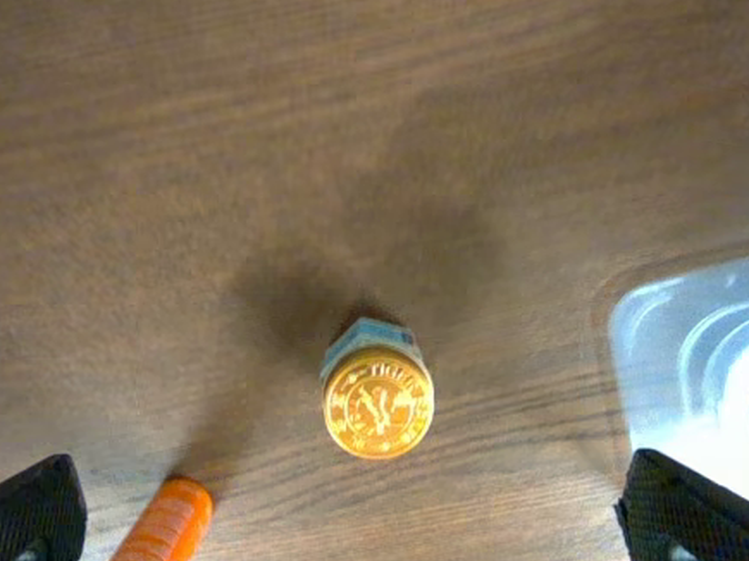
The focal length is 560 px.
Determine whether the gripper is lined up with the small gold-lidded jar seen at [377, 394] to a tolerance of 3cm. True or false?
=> false
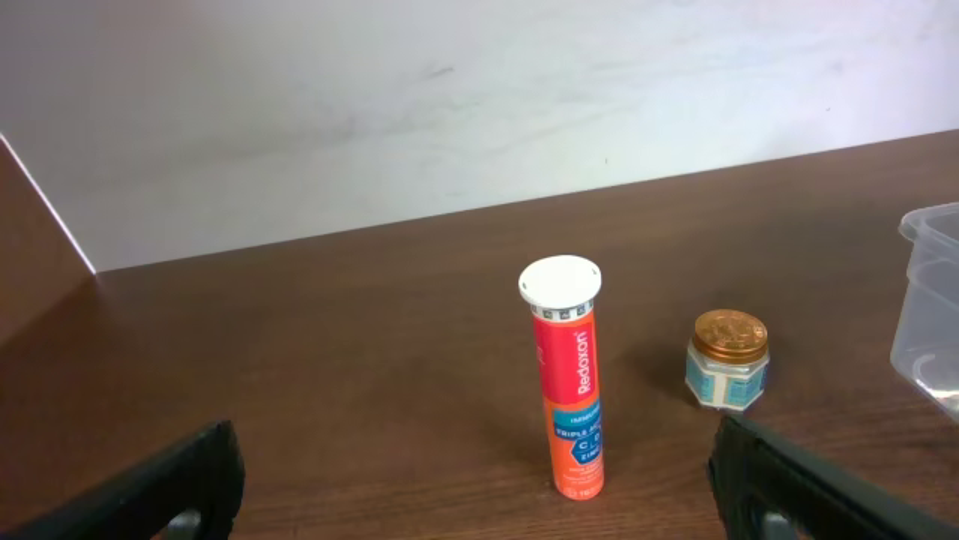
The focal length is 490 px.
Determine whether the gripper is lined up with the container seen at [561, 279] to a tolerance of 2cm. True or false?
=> false
